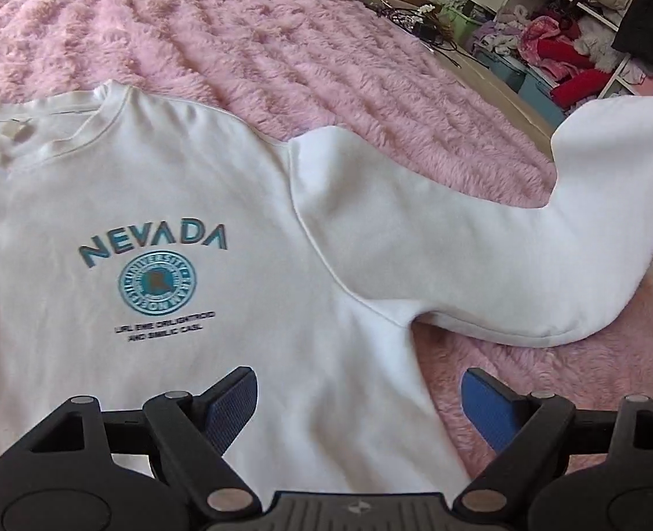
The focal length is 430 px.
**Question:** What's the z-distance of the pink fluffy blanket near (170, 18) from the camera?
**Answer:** 19.6 inches

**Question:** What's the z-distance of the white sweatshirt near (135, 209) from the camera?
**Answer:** 10.0 inches

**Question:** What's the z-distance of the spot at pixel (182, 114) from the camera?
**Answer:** 13.1 inches

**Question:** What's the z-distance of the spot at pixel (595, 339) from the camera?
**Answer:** 12.3 inches

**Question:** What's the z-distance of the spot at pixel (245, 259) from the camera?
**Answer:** 10.0 inches

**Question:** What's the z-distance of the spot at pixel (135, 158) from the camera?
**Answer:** 11.2 inches

